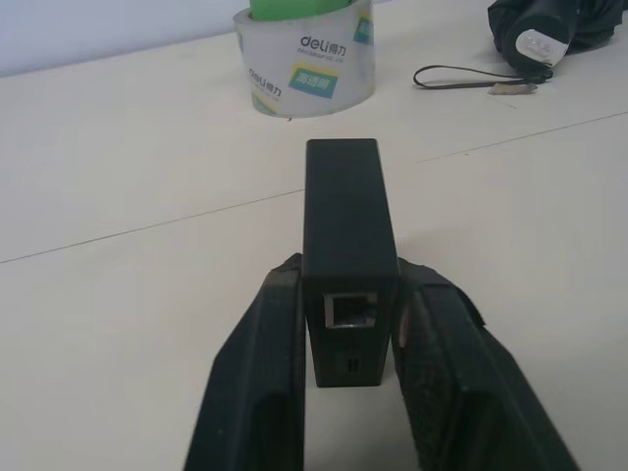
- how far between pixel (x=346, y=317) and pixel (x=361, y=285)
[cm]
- I'd say 1.2cm.
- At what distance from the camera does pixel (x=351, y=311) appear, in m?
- About 0.084m.
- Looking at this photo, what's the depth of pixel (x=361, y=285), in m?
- Roughly 0.078m from the viewpoint.
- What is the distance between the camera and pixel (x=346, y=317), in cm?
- 8.6cm from the camera.
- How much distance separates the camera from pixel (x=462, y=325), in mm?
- I'd say 66mm.
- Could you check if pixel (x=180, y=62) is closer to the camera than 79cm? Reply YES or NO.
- YES
